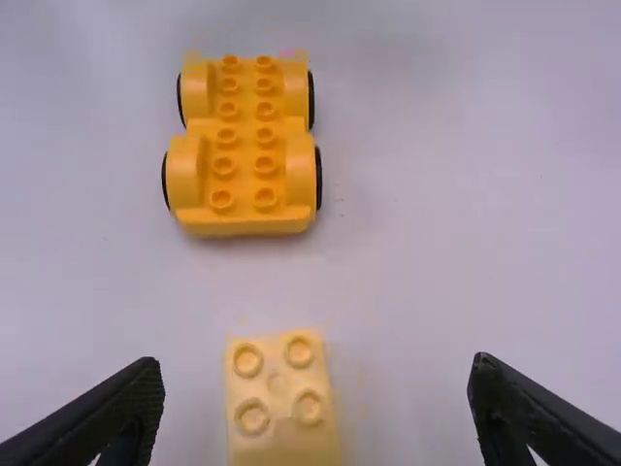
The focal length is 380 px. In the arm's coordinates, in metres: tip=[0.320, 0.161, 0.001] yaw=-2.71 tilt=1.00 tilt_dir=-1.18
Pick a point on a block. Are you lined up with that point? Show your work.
Block: pixel (280, 403)
Where the gripper would land if lowered straight down: (310, 391)
Offset right in the image: about -0.009 m
Offset up in the image: about -0.003 m
Image right, in the arm's axes = (cos(yaw), sin(yaw)) = (cos(-2.71), sin(-2.71)) = (-0.908, -0.418)
Image up, in the arm's axes = (-sin(yaw), cos(yaw)) = (0.418, -0.908)
Move = offset right * image right + offset up * image up = -0.009 * (-0.908, -0.418) + (-0.003) * (0.418, -0.908) = (0.007, 0.006) m
Goal = tip + move = (0.320, 0.161) + (0.007, 0.006) = (0.327, 0.167) m
Length of the move = sqrt(0.007^2 + 0.006^2) = 0.009 m
Lined up (within 0.02 m)? 0.009 < 0.02, so yes
